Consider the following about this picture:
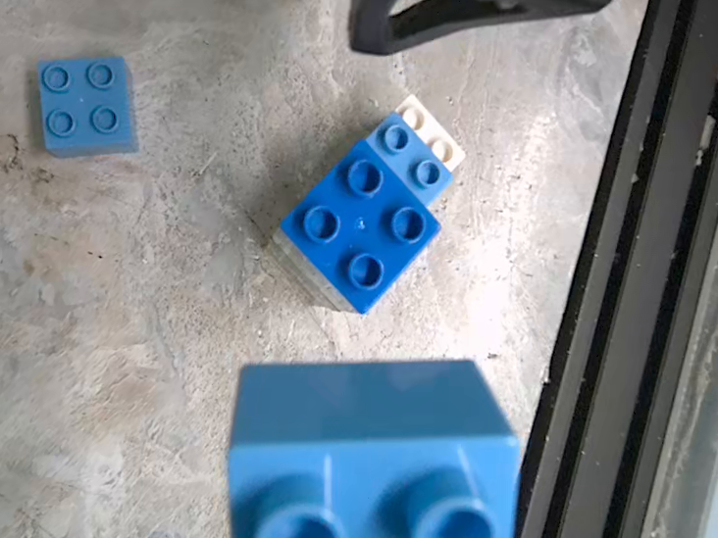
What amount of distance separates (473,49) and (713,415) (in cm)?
19.6

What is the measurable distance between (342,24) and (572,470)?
0.215 metres

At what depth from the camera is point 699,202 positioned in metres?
0.317

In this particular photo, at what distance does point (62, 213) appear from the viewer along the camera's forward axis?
0.269m

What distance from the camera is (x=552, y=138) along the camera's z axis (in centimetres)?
30.5

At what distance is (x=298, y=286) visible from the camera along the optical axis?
11.20 inches

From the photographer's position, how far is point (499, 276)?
0.299 metres

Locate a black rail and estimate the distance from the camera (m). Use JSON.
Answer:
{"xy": [641, 233], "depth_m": 0.309}

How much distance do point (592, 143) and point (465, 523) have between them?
0.270m

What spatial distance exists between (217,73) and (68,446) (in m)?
0.156

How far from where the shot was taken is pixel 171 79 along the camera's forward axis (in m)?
0.277

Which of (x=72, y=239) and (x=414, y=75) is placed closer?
(x=72, y=239)

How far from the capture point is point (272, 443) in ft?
0.213

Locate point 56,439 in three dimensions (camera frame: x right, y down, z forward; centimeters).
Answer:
(-12.2, 6.4, 26.6)

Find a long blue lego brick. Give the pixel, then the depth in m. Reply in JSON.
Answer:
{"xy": [372, 529], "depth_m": 0.067}

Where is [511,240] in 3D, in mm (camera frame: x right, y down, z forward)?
(69, -12, 301)

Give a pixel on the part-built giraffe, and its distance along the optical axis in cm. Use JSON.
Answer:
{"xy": [362, 219], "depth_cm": 26.3}

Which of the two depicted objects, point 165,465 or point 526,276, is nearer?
point 165,465

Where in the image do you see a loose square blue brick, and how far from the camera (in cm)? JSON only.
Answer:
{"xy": [87, 106], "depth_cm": 25.2}

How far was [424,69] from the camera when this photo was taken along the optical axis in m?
0.296
